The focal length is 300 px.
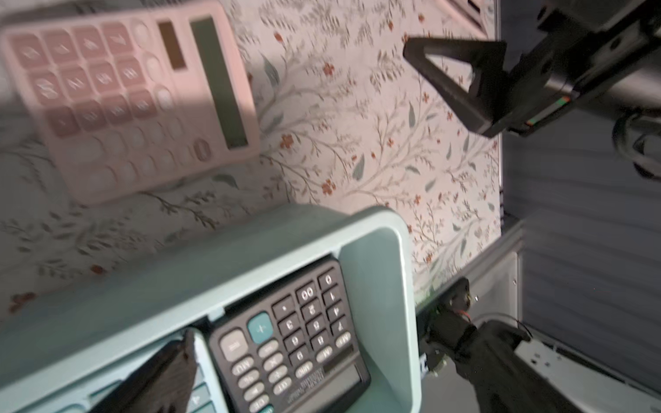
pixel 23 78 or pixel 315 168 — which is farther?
pixel 315 168

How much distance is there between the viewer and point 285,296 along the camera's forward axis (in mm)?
241

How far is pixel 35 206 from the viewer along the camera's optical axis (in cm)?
21.6

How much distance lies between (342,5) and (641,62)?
10.42 inches

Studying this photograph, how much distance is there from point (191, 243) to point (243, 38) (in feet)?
0.602

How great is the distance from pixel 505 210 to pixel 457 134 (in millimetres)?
304

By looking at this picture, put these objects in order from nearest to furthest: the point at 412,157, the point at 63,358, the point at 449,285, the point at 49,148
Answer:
the point at 63,358
the point at 49,148
the point at 412,157
the point at 449,285

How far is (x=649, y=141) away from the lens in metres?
0.180

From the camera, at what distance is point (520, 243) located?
2.179 ft

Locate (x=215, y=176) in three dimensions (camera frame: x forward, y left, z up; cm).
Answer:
(27.9, 10.9, 2.7)

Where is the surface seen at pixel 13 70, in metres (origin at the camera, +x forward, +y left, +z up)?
(0.186, 0.206, 0.083)

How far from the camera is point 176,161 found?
23.9 centimetres

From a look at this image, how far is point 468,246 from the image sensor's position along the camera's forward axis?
0.553 meters

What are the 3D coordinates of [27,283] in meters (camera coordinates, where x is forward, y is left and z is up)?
(0.225, 0.227, -0.054)

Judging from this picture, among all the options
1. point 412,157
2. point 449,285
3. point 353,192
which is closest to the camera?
point 353,192

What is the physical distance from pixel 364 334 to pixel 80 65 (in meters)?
0.319

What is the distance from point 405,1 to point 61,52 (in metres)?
0.354

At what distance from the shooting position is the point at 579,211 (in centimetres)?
55.6

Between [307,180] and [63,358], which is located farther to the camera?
[307,180]

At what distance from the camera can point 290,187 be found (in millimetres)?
327

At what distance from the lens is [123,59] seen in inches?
8.07

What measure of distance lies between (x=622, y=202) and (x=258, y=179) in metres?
0.594

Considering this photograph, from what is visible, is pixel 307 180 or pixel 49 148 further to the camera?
pixel 307 180
